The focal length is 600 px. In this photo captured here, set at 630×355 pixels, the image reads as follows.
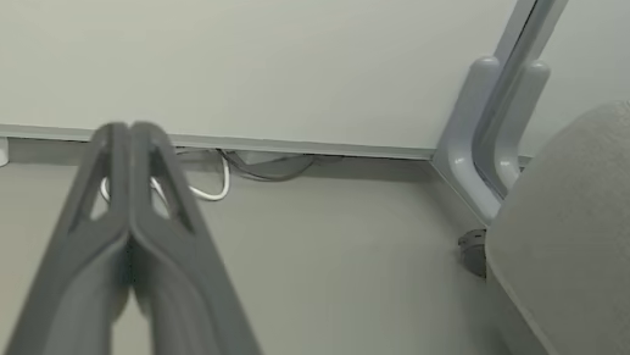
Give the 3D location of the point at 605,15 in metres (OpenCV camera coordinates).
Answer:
(0.394, -0.229, 0.929)

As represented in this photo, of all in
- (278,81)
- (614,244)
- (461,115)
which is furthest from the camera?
(461,115)

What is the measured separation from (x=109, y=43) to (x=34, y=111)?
15.2 centimetres

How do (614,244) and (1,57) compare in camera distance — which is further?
(1,57)

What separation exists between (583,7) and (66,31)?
705mm

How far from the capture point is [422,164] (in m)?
1.12

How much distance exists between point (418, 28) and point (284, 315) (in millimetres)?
422

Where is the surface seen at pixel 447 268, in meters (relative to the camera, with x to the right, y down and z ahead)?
(0.175, 0.122, 0.918)

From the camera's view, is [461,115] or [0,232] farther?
[461,115]

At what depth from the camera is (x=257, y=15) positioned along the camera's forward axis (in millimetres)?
775

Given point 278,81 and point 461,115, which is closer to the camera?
point 278,81

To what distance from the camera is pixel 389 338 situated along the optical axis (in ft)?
2.57

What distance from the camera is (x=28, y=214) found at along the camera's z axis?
754 mm

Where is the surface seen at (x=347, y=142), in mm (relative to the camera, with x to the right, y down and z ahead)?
(48, -55, 952)

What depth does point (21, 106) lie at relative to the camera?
756 millimetres

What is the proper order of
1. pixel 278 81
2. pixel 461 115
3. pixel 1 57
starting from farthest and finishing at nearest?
pixel 461 115, pixel 278 81, pixel 1 57

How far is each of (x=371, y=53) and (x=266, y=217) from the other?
0.28 m

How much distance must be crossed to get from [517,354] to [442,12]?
1.396ft

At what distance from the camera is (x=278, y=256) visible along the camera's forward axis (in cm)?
83.5

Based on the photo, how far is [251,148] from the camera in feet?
2.97

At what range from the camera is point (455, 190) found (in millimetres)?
972

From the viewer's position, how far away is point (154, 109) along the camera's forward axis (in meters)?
0.82

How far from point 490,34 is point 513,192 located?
0.27m
